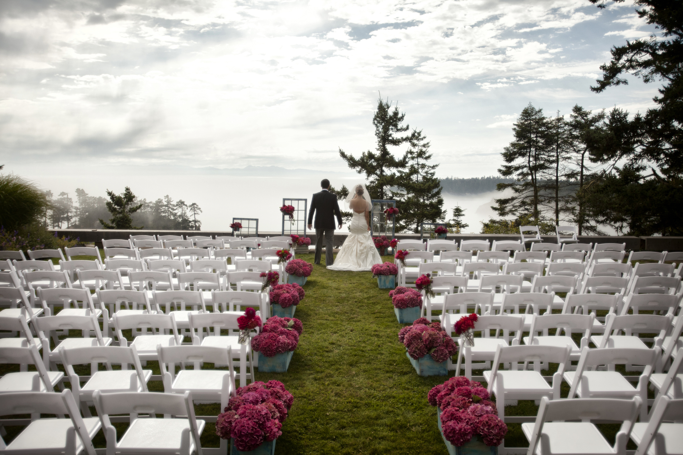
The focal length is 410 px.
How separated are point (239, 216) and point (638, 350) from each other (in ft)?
34.5

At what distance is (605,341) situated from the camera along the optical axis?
10.8 ft

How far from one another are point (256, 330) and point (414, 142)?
2912cm

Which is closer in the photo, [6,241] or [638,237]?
[6,241]

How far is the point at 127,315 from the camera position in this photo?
297cm

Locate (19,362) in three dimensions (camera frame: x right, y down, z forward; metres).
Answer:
(-1.99, 0.83, 2.51)

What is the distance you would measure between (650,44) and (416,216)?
18548 mm

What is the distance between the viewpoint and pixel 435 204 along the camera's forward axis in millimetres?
31641

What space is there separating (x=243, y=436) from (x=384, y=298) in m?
4.51

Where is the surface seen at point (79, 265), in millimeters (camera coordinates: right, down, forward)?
(-3415, 494, 5297)

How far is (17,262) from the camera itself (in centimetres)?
506

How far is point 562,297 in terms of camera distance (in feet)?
23.6

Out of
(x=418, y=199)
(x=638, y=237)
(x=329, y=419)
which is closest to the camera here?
(x=329, y=419)

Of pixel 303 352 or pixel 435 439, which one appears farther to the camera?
pixel 303 352

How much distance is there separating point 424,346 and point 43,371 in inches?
115

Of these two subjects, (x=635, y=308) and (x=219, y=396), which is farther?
(x=635, y=308)

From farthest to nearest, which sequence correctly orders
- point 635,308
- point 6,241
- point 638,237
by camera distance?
point 638,237
point 6,241
point 635,308

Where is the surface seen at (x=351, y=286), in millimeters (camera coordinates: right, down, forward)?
(179, 1086, 7527)

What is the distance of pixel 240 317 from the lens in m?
3.12

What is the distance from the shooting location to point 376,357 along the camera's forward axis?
14.4 feet

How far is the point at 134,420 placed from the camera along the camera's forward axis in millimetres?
2436

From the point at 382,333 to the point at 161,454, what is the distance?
3.31 m

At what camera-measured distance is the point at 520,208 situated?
31750 mm
